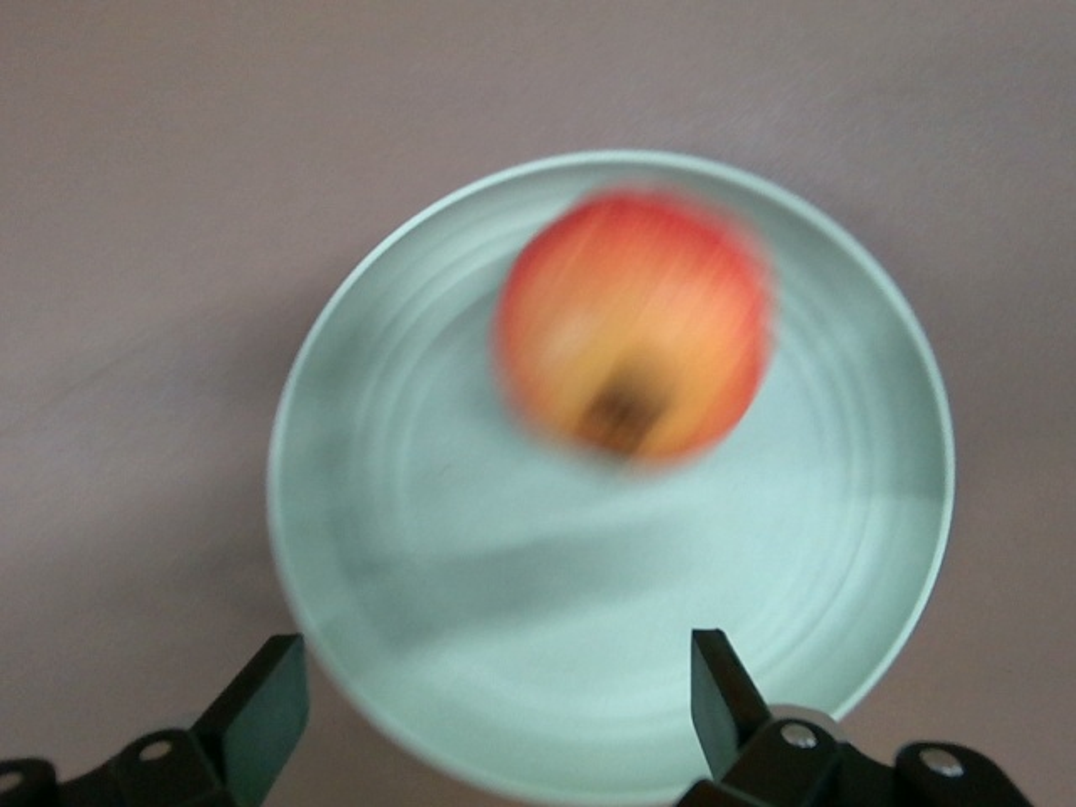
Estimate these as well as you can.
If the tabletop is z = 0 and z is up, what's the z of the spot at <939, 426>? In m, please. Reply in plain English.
Relative to the tabletop, the height of the spot at <939, 426> is 0.026 m.
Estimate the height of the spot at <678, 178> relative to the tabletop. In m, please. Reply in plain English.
Relative to the tabletop, the height of the spot at <678, 178> is 0.017 m.
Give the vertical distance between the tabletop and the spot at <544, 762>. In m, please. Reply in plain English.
The spot at <544, 762> is 0.017 m above the tabletop.
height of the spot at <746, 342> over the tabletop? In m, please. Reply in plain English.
Measured up from the tabletop, the spot at <746, 342> is at 0.068 m.
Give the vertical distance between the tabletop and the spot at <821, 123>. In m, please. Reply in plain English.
Relative to the tabletop, the height of the spot at <821, 123> is 0.000 m.
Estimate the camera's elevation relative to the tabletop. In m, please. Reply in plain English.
The lens's height over the tabletop is 0.231 m.
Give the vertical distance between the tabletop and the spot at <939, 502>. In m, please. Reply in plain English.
Measured up from the tabletop, the spot at <939, 502> is at 0.025 m.
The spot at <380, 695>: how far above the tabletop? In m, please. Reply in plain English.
Relative to the tabletop, the height of the spot at <380, 695> is 0.022 m.
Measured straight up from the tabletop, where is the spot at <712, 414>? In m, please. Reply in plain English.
Relative to the tabletop, the height of the spot at <712, 414> is 0.068 m.
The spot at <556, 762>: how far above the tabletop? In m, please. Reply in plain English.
Relative to the tabletop, the height of the spot at <556, 762> is 0.017 m.
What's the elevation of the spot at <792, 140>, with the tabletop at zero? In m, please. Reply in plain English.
Measured up from the tabletop, the spot at <792, 140> is at 0.000 m.
